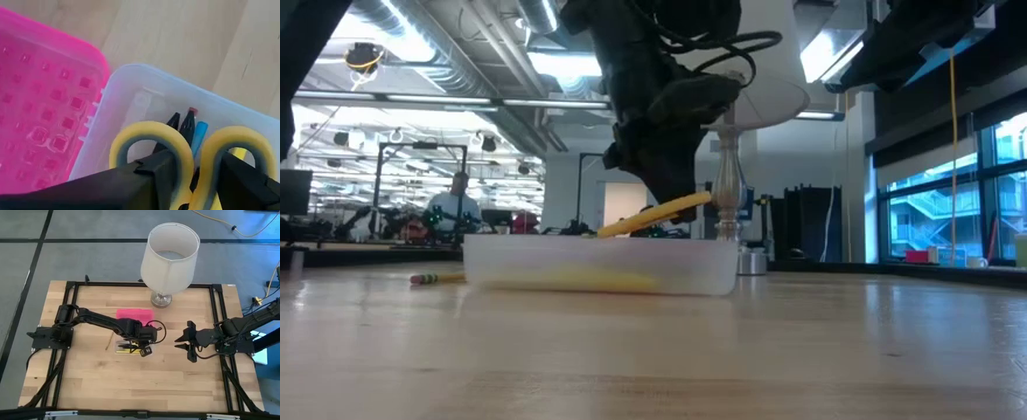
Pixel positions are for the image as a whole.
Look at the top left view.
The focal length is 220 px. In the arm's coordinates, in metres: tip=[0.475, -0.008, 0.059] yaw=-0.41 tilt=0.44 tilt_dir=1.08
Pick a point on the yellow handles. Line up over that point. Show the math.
Yellow handles: at (201, 180)
Going straight down, the gripper lands at: (186, 159)
Gap right in the picture ≈ 0.005 m
Gap up in the picture ≈ -0.009 m
Picture right, in the arm's axes = (cos(yaw), sin(yaw)) = (cos(-0.41), sin(-0.41)) = (0.917, -0.399)
Picture up, in the arm's axes = (-sin(yaw), cos(yaw)) = (0.399, 0.917)
Move = gap right × picture right + gap up × picture up = 0.005 × (0.917, -0.399) + (-0.009) × (0.399, 0.917) = (0.001, -0.010) m
New position = tip + move = (0.475, -0.008) + (0.001, -0.010) = (0.476, -0.018) m
Length of the move = √(0.001² + (-0.010)²) = 0.010 m
Lined up before moving (within 0.02 m)? 0.010 < 0.02, so yes
